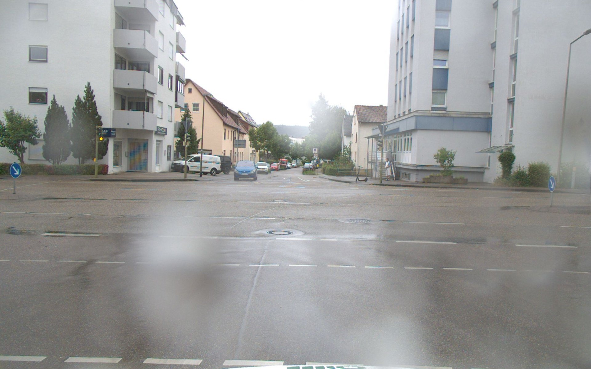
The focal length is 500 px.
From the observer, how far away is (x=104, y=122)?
34.9m

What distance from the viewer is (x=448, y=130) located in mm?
37236

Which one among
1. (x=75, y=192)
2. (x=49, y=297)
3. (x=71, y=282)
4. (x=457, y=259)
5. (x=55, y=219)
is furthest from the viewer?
(x=75, y=192)

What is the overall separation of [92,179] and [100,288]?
81.9 feet

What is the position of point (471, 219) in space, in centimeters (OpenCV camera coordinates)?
(565, 120, 1645)

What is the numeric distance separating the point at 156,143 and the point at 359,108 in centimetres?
4345

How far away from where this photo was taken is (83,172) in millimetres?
32480

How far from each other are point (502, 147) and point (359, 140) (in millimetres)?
42506

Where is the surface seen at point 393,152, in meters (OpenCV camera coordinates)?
(9.02, -2.71, 48.03)

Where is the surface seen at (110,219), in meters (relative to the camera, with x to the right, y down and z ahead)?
(-5.77, 1.10, 15.10)

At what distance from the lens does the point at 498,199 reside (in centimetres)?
2329

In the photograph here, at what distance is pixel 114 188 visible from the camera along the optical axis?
25.1m

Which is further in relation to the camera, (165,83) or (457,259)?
(165,83)

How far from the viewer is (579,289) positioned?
24.5 ft

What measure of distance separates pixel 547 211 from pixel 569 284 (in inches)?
492

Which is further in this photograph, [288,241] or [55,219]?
[55,219]

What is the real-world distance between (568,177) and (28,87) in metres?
35.6

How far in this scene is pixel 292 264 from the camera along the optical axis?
8.94 meters

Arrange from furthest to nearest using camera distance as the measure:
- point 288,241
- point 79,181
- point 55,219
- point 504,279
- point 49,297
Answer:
point 79,181 → point 55,219 → point 288,241 → point 504,279 → point 49,297

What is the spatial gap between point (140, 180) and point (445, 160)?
20.1 m

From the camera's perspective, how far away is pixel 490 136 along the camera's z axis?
37.1 meters

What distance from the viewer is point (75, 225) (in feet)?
46.3

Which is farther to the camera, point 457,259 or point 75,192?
point 75,192
